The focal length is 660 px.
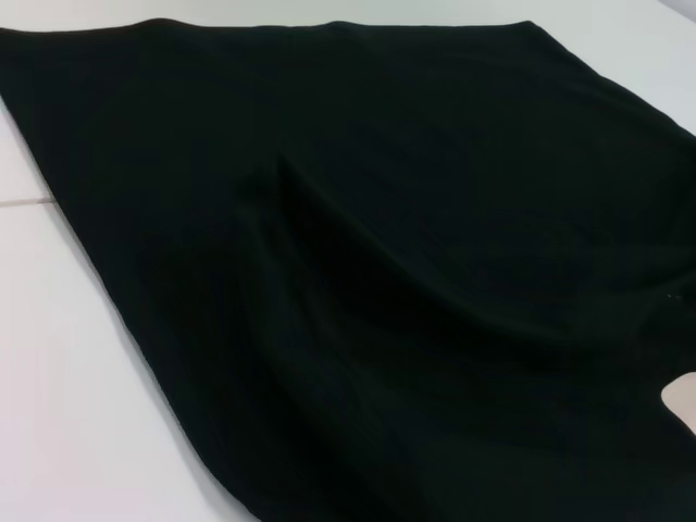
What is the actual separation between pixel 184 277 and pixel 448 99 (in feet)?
0.963

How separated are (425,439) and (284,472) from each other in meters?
0.058

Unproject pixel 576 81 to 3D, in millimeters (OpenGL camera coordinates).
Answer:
(211, 164, -596)

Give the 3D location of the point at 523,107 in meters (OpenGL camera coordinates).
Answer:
(0.146, 0.127, -0.533)

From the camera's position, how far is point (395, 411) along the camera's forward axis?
0.878 ft

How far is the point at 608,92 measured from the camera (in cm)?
59.2

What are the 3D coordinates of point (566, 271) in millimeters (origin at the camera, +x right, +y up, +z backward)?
(129, -4, -380)

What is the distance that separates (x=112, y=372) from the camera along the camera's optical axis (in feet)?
0.828

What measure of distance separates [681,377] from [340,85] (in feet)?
0.955

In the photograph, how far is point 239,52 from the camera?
47.2cm

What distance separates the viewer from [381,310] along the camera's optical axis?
12.43 inches

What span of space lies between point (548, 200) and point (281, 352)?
0.247 meters

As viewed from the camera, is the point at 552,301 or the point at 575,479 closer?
the point at 575,479

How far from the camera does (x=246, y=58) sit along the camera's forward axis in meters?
0.469

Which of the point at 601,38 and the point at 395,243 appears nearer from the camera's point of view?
the point at 395,243

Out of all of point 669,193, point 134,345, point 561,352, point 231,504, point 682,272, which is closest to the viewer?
point 231,504

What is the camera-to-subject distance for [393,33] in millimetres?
576

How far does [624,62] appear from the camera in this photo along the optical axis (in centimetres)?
70.0

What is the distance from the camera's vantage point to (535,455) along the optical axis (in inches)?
10.78

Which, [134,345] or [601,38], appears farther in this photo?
[601,38]

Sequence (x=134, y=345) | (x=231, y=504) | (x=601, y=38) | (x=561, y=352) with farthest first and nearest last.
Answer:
(x=601, y=38) > (x=561, y=352) > (x=134, y=345) > (x=231, y=504)

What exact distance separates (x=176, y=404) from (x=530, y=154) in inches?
12.98

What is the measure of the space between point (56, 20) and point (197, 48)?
9.1 centimetres
